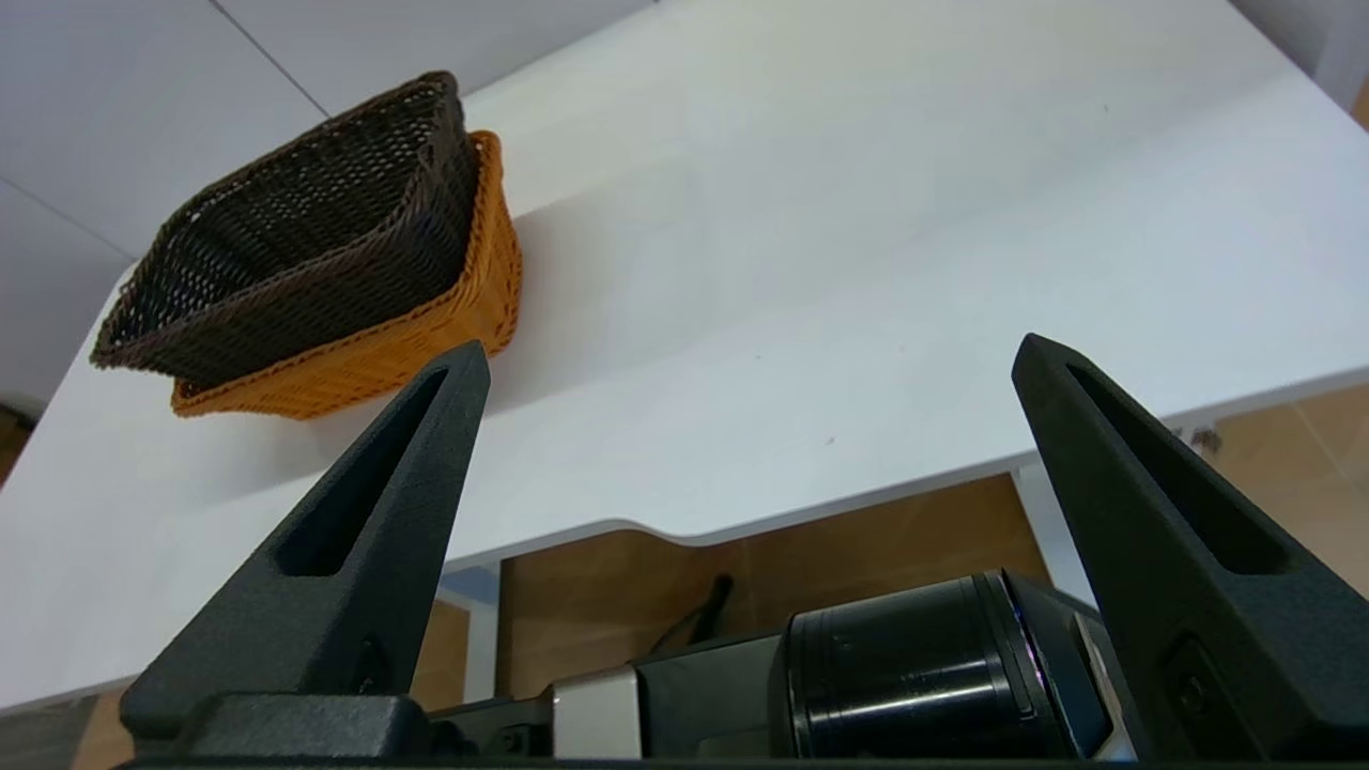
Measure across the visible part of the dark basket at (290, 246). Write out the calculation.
True size ≈ 32.1 cm
Opposite edges: (93, 349), (478, 162)
Apparent size = √((478 - 93)² + (349 - 162)²) = 428 px
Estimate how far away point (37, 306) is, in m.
1.023
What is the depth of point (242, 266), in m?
0.647
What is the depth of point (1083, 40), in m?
0.466
